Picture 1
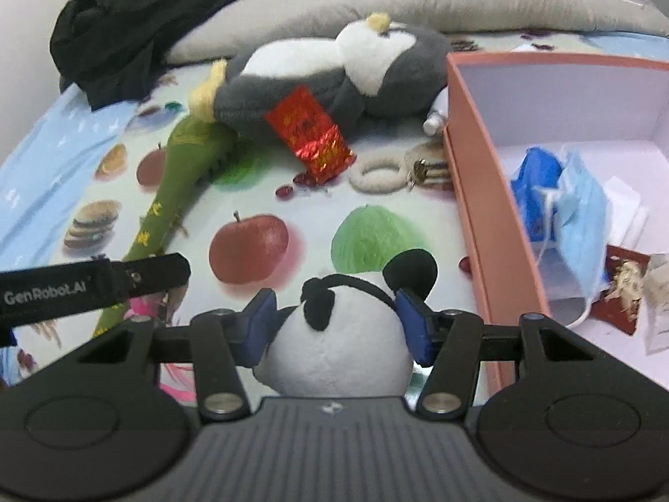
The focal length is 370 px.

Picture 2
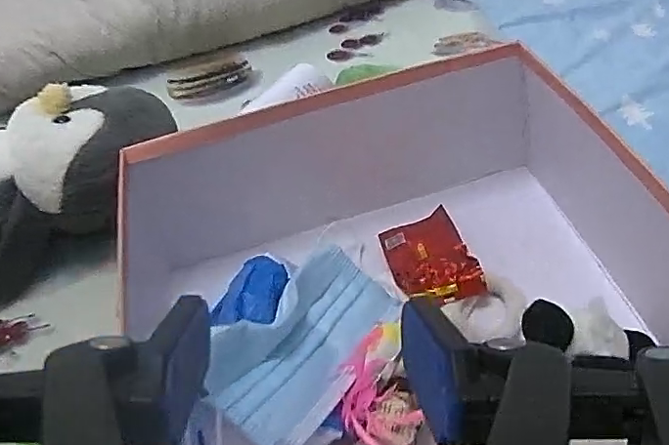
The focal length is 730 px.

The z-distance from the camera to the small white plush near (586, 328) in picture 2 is 376mm.
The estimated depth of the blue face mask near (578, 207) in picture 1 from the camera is 250mm.
